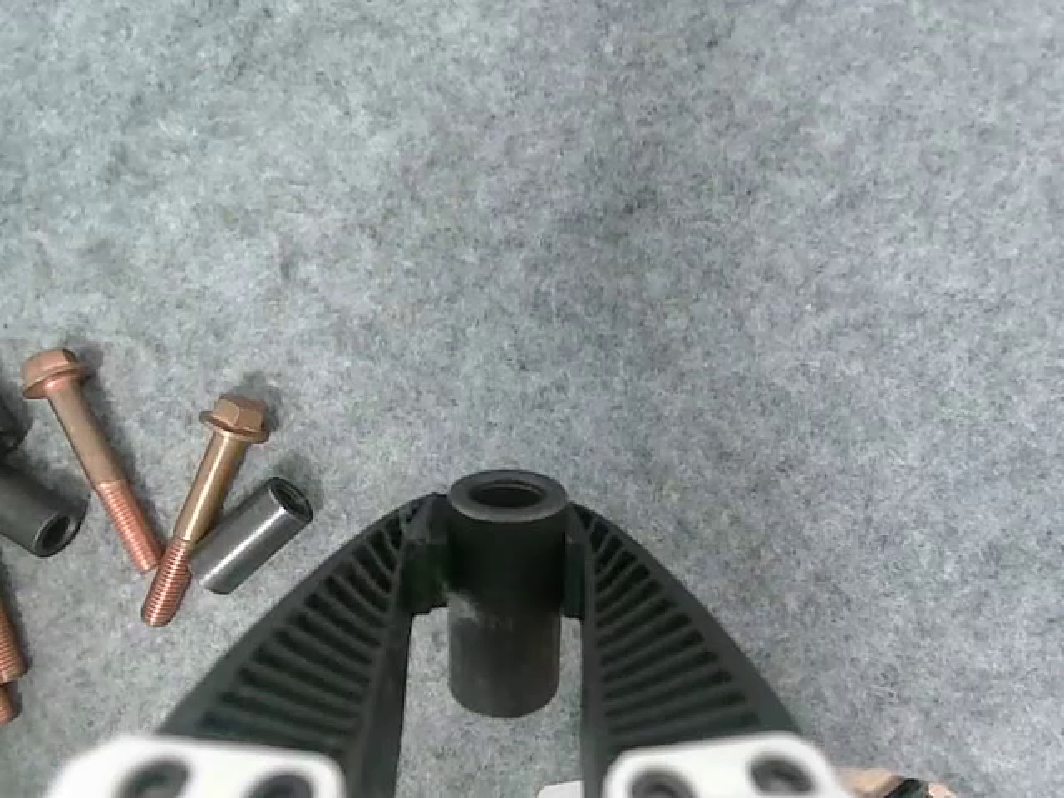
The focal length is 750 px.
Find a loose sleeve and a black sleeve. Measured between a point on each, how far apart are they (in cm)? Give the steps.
Loose sleeve: pixel (251, 532), depth: about 21.7 cm
Black sleeve: pixel (502, 582), depth: about 12.1 cm
Difference across the image: about 7.5 cm
Depth difference = 21.7 - 12.1 = 9.6 cm
Straight-line distance = sqrt(difference across the image^2 + depth difference^2) = sqrt(7.5^2 + 9.6^2) = 12.2 cm
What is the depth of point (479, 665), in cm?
12.8
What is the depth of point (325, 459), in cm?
23.1
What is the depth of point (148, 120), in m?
0.246
